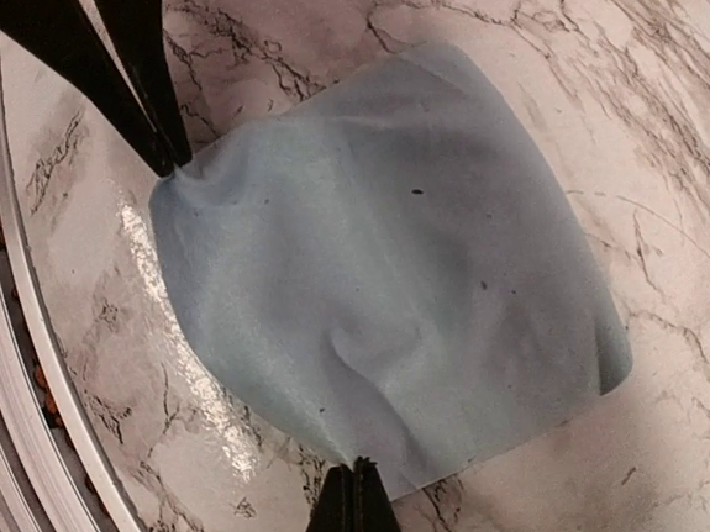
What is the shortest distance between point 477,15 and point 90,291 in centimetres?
17.9

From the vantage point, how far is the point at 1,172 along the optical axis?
13.2cm

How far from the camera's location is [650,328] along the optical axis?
0.418 feet

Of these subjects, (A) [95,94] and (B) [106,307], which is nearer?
(A) [95,94]

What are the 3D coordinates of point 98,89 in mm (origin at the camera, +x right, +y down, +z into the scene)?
(-55, -38, 75)

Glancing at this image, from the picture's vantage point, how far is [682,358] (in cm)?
12.6

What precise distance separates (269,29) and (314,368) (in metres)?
0.124

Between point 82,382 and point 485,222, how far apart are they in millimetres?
142

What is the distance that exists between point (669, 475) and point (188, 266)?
0.187m

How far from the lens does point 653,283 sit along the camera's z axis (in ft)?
0.428

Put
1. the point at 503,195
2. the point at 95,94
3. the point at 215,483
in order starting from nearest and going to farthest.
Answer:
the point at 95,94, the point at 215,483, the point at 503,195

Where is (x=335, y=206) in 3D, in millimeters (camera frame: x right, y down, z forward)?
(-6, -18, 129)

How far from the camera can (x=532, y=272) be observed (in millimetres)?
129

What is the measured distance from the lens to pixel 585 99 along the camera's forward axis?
14.4 centimetres

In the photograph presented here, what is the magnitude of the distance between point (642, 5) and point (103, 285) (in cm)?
27.6

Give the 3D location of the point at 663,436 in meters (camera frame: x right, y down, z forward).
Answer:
(0.114, 0.062, 0.120)

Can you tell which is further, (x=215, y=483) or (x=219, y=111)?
(x=219, y=111)

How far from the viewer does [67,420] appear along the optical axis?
0.386 feet

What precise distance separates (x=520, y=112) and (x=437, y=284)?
0.072 m

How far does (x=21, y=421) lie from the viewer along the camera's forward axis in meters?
0.116

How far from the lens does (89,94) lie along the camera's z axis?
0.244 feet

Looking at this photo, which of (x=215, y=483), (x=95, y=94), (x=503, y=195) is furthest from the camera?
(x=503, y=195)

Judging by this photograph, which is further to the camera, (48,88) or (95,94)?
(48,88)
